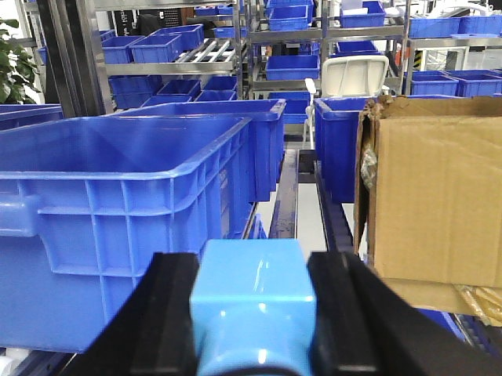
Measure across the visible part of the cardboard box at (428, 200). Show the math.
Actual span ≈ 23.4 cm
Opposite edges: (428, 99), (428, 307)
Apparent span = 307 - 99 = 208 px
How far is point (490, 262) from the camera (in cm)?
36.0
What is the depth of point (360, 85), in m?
2.419
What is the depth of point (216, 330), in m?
0.087
